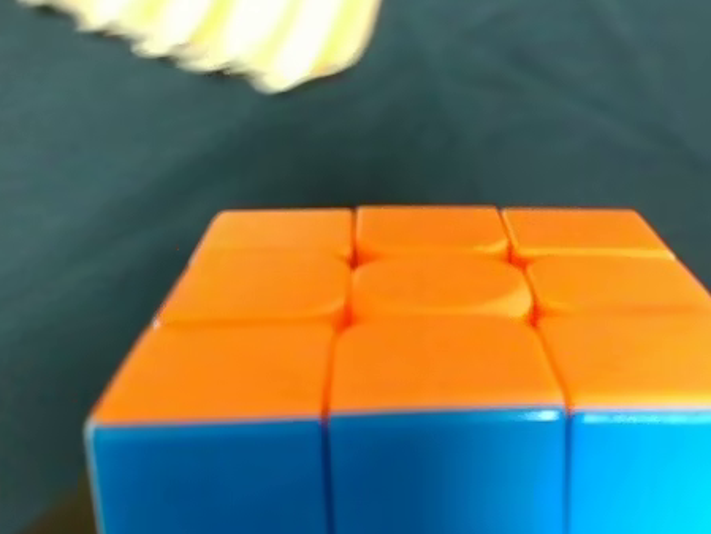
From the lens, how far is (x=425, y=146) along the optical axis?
0.878 ft

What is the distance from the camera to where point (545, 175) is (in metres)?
0.285

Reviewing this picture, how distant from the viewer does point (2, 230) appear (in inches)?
9.03

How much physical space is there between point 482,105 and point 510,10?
0.031 meters

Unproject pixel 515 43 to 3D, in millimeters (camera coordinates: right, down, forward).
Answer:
(47, -66, 281)

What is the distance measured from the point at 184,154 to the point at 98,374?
0.190ft

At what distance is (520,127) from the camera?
282 mm

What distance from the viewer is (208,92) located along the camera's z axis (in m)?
0.244

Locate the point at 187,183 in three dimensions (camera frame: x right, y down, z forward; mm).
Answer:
(-42, -21, 243)

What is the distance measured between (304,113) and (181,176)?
0.120 ft

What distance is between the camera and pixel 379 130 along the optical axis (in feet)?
0.858

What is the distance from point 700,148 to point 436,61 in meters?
0.101

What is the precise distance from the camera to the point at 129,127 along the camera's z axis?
0.237 metres

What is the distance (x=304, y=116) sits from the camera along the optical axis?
0.253m

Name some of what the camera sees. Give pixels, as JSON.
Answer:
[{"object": "cube", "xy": [439, 384]}]
